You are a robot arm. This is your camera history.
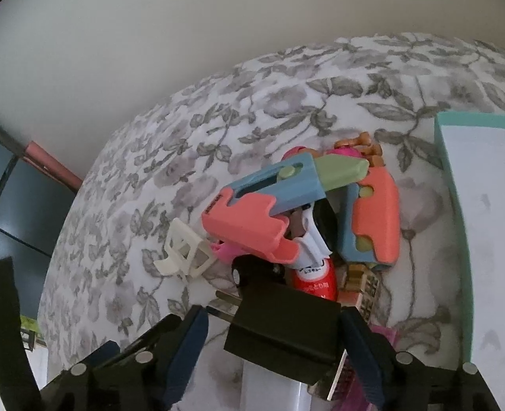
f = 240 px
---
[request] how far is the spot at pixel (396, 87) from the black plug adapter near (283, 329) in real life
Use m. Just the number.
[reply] 0.256
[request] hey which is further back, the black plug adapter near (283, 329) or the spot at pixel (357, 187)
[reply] spot at pixel (357, 187)
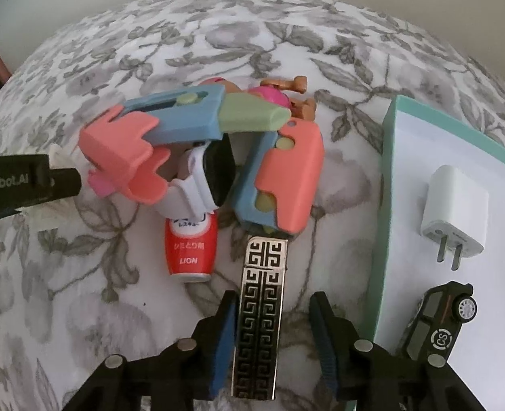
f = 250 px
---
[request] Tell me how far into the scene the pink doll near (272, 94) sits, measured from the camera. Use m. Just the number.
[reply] 0.134
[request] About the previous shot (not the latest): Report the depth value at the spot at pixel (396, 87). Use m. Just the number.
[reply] 0.205
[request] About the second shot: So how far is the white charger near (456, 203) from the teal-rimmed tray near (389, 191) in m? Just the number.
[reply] 0.043
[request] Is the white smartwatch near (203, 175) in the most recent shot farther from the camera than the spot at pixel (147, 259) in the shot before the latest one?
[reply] No
